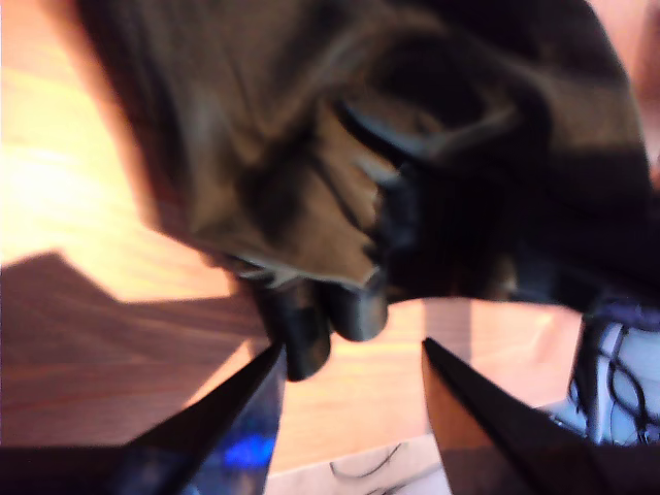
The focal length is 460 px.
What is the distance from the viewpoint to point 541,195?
15.8cm

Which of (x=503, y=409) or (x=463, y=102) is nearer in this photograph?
(x=503, y=409)

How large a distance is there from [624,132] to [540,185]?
29 mm

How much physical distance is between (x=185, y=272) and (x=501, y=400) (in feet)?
0.297

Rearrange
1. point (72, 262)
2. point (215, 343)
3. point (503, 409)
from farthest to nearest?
point (215, 343), point (72, 262), point (503, 409)

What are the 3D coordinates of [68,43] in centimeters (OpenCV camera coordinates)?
(-6.1, -4.8, 10.4)

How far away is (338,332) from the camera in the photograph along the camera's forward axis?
160mm

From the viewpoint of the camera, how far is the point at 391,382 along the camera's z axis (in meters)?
0.236

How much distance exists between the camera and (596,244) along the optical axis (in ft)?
0.505

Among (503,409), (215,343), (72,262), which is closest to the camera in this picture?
(503,409)

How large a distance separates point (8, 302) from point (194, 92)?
0.067 metres

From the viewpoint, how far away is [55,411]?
113mm

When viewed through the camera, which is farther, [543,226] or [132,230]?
[543,226]

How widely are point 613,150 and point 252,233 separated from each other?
11.7 cm

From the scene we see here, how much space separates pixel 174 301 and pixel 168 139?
45 millimetres

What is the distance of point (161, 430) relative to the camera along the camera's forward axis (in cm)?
8.5

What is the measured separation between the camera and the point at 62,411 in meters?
0.114

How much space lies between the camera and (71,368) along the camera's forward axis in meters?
0.114

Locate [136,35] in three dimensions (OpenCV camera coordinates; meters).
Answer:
(-0.049, -0.053, 0.113)

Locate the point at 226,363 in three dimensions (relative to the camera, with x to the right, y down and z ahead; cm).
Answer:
(-3.7, 3.5, 15.1)

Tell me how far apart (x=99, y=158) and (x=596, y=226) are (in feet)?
0.484

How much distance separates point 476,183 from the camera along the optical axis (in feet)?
0.557

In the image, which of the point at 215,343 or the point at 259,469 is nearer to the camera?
the point at 259,469
